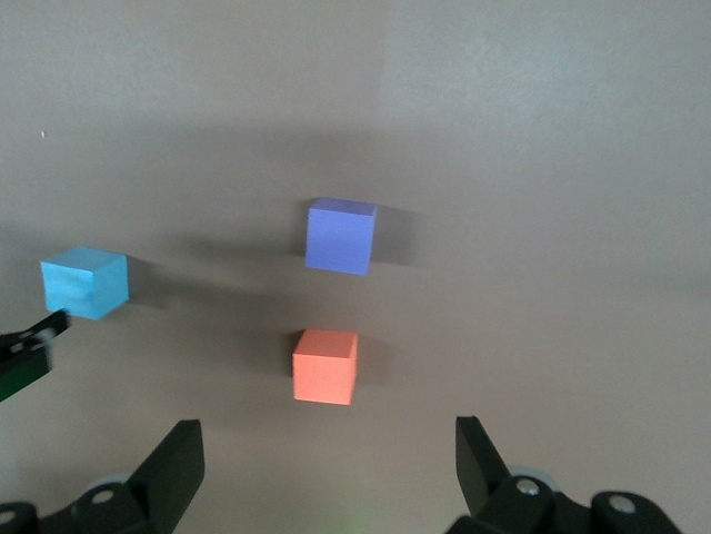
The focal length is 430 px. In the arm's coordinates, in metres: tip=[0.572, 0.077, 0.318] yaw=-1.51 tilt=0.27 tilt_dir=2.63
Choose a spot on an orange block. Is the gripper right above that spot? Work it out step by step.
Orange block: at (324, 355)
Spot straight below the gripper: (388, 225)
Offset right in the image ≈ -0.063 m
Offset up in the image ≈ -0.132 m
Image right, in the arm's axes = (cos(yaw), sin(yaw)) = (cos(-1.51), sin(-1.51)) = (0.061, -0.998)
Image up, in the arm's axes = (-sin(yaw), cos(yaw)) = (0.998, 0.061)
Move = offset right × image right + offset up × image up = -0.063 × (0.061, -0.998) + (-0.132) × (0.998, 0.061) = (-0.136, 0.055) m
Target = tip + move = (0.572, 0.077) + (-0.136, 0.055) = (0.436, 0.132) m
Length of the move = √((-0.136)² + 0.055²) = 0.147 m
Lined up (within 0.02 m)? 0.147 ≥ 0.02, so no
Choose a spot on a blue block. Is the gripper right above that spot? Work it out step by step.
Blue block: at (84, 278)
Spot straight below the gripper: (388, 225)
Offset right in the image ≈ -0.328 m
Offset up in the image ≈ -0.052 m
Image right, in the arm's axes = (cos(yaw), sin(yaw)) = (cos(-1.51), sin(-1.51)) = (0.061, -0.998)
Image up, in the arm's axes = (-sin(yaw), cos(yaw)) = (0.998, 0.061)
Move = offset right × image right + offset up × image up = -0.328 × (0.061, -0.998) + (-0.052) × (0.998, 0.061) = (-0.072, 0.324) m
Target = tip + move = (0.572, 0.077) + (-0.072, 0.324) = (0.500, 0.401) m
Length of the move = √((-0.072)² + 0.324²) = 0.332 m
Lined up (within 0.02 m)? 0.332 ≥ 0.02, so no
